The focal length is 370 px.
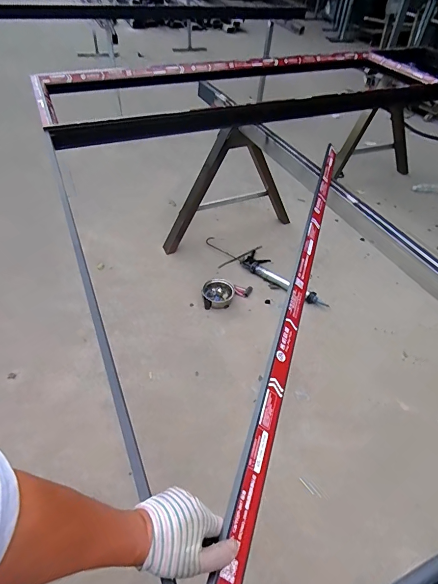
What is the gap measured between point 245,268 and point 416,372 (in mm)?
996

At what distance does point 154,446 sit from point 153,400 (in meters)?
0.183

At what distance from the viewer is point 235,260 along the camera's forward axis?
2.127 meters

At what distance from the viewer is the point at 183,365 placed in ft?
5.442

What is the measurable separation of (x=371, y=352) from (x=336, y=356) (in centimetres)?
18.0

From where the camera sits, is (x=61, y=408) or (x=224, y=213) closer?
(x=61, y=408)

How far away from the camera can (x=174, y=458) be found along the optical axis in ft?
4.657

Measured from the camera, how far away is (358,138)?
2.567 metres

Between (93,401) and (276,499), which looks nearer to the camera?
(276,499)

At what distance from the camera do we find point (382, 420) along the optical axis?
1515mm

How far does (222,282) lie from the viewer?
1973 mm

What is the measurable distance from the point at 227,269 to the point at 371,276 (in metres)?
0.854

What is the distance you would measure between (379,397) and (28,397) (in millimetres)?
1491

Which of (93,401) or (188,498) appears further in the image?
(93,401)

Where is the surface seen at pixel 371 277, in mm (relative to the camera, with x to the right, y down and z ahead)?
(897, -88, 2159)

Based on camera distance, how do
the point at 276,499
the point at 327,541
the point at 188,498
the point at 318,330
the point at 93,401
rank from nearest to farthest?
the point at 188,498, the point at 327,541, the point at 276,499, the point at 93,401, the point at 318,330

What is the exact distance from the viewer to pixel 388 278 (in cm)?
212.1

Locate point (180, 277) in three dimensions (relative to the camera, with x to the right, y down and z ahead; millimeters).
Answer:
(-216, -84, 2061)

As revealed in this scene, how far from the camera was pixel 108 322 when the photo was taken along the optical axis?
1891 millimetres

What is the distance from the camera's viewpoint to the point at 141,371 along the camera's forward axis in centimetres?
162.3

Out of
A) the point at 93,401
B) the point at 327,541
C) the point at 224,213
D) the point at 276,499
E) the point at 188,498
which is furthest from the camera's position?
the point at 224,213

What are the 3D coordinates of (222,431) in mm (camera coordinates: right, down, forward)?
(15, 561, 1479)

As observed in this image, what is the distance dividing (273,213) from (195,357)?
1.195m
